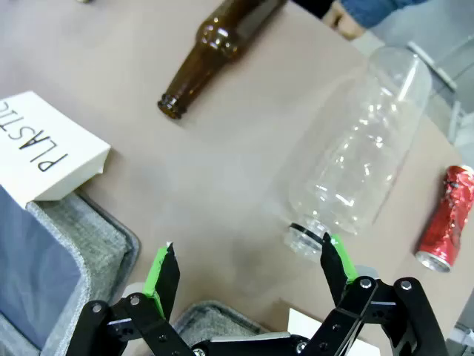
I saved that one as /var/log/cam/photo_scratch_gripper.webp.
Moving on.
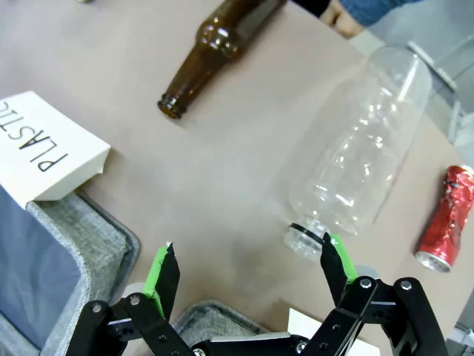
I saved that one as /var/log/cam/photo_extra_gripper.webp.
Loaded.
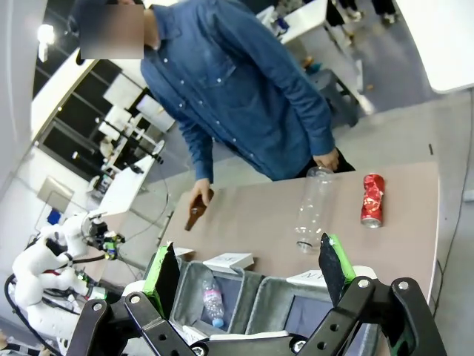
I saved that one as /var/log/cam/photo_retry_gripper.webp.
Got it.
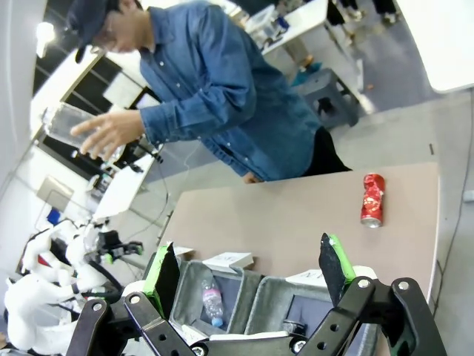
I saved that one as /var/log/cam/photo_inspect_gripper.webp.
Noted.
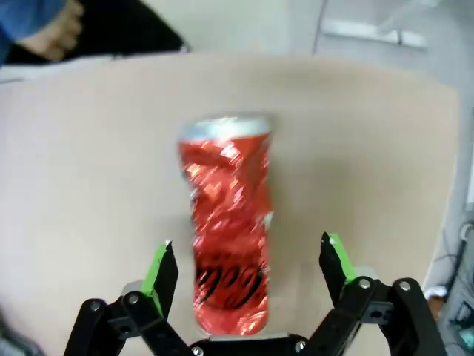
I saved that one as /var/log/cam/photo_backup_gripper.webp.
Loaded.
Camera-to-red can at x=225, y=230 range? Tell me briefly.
14.2 cm or so.

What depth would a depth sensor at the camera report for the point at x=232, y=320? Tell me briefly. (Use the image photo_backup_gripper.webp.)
Depth: 14.9 cm.

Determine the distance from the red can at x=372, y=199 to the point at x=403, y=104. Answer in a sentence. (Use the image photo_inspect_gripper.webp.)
It's about 164.7 cm.

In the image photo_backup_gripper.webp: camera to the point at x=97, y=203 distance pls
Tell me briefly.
Roughly 19.4 cm.

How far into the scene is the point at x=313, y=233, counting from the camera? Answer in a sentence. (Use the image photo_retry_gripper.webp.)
That's 70.9 cm.

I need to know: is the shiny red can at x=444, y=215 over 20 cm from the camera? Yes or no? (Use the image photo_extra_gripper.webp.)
yes

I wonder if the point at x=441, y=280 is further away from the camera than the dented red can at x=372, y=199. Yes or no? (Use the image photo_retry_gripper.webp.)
yes

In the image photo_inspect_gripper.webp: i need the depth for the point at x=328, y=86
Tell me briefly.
Depth: 178.5 cm.

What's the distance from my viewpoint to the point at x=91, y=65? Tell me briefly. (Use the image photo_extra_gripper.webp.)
Around 25.0 cm.

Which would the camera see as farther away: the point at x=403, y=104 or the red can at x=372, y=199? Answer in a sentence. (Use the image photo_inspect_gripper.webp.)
The point at x=403, y=104 is deeper.

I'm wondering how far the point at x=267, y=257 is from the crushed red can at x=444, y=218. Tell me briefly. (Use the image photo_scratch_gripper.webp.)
Roughly 21.5 cm.

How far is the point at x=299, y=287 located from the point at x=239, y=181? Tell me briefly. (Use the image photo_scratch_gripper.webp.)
About 12.2 cm apart.

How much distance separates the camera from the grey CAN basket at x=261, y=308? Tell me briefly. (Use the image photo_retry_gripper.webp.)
Close to 60.6 cm.

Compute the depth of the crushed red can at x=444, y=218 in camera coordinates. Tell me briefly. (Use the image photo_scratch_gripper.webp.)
Close to 24.8 cm.

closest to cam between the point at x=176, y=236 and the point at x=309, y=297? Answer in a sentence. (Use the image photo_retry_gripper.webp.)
The point at x=309, y=297 is nearer the lens.

